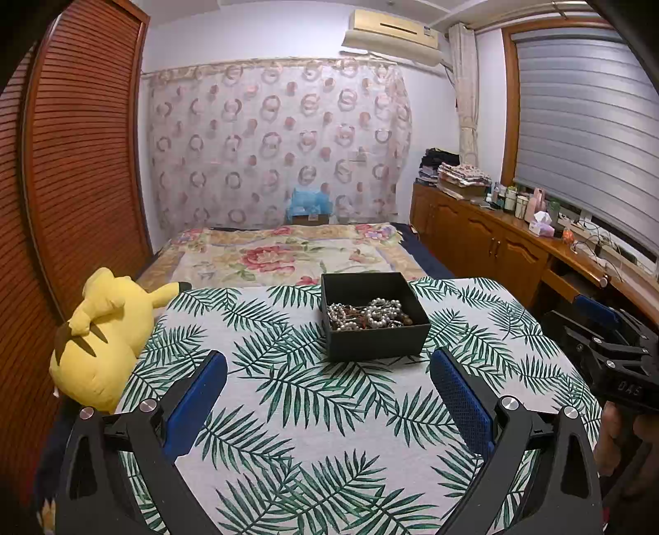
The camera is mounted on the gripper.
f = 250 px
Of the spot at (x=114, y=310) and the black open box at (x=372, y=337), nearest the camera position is the black open box at (x=372, y=337).
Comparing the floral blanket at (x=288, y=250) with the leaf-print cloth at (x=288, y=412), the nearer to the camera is the leaf-print cloth.
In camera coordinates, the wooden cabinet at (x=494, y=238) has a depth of 132 cm.
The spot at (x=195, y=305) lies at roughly 40 cm from the camera.
